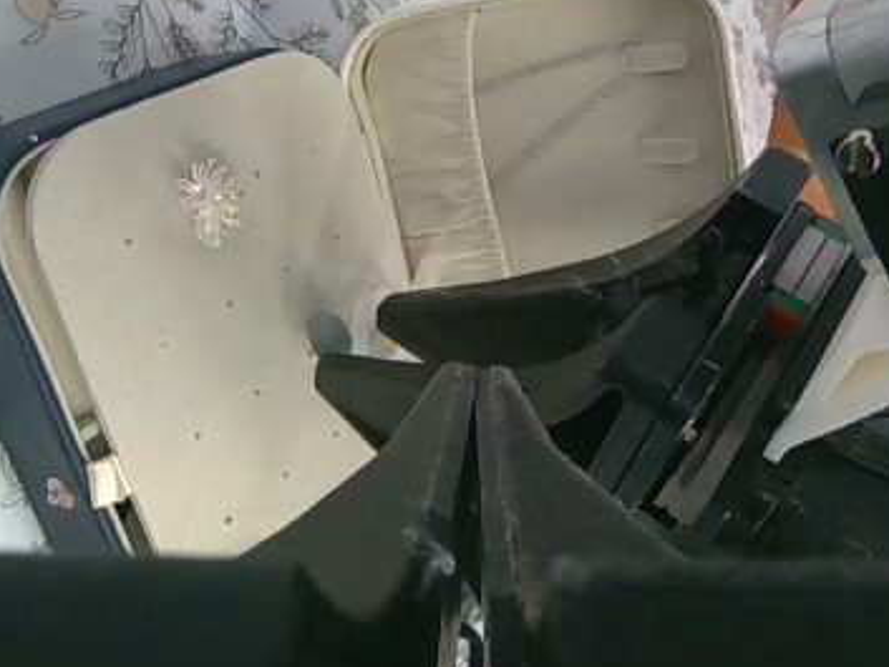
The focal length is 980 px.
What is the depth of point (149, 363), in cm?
22.4
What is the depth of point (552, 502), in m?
0.094
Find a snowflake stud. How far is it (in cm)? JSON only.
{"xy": [210, 202], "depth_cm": 23.3}
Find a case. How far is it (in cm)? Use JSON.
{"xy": [522, 127], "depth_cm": 28.6}
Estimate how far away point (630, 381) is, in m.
0.157
